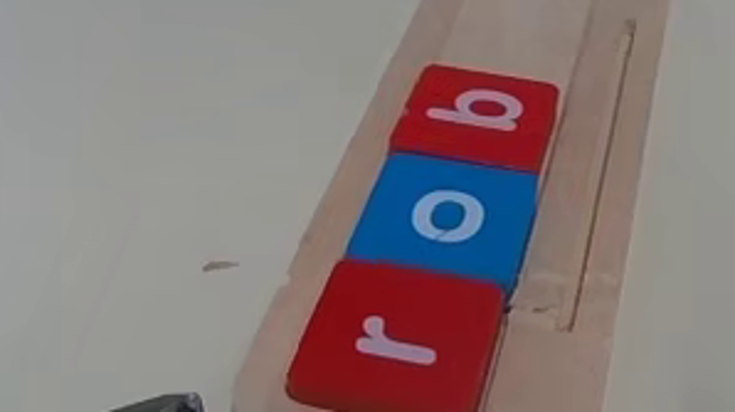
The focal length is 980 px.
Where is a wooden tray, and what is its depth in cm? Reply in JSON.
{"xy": [568, 18], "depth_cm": 25.8}
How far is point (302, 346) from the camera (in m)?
0.171
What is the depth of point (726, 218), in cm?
21.3
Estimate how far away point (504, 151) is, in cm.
20.8
